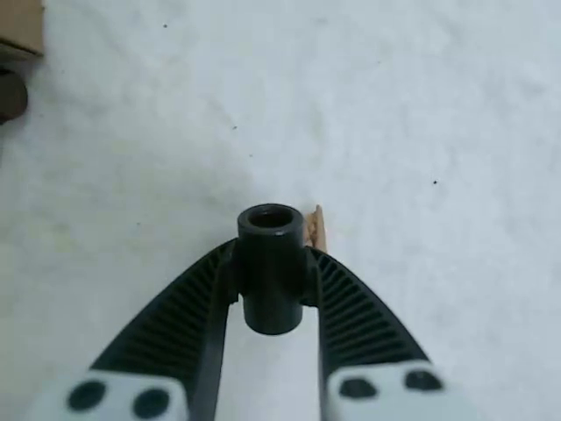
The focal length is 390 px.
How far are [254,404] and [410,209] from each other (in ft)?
0.307

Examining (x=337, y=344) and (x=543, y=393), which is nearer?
(x=337, y=344)

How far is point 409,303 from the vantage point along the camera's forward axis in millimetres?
148

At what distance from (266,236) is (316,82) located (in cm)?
6.0

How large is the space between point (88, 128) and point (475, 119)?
13.5cm

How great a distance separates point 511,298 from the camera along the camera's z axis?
15.0cm

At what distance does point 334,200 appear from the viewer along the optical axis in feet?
0.466

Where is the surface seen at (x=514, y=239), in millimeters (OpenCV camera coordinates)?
(84, 11, 147)

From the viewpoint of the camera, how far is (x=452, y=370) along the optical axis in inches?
5.99

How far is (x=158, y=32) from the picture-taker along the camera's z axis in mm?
133

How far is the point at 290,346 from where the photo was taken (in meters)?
0.148

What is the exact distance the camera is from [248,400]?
15.0 centimetres

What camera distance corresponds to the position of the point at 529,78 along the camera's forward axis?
0.459 feet

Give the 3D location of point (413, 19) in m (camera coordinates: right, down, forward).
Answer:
(0.042, -0.065, 0.136)

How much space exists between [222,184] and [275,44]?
5.1 cm

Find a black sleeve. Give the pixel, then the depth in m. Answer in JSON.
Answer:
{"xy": [271, 274], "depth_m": 0.115}

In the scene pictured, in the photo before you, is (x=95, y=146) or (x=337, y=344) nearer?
(x=337, y=344)
